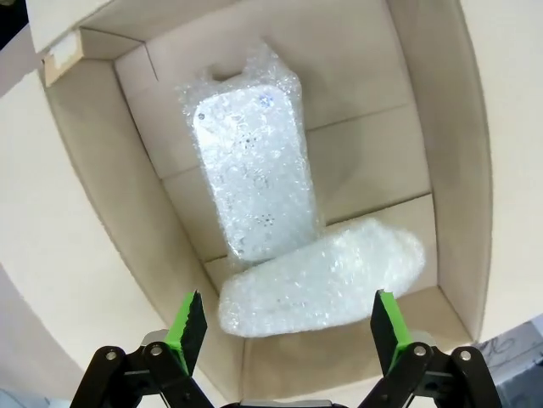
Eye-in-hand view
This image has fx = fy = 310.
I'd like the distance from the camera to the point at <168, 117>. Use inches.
~9.9 in.
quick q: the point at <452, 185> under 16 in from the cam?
Yes.
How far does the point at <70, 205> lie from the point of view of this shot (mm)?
~172 mm.
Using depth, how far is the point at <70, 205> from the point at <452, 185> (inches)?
~11.5 in.
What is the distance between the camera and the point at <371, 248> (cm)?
~20.5 cm.
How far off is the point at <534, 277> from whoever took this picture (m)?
~0.199 m.
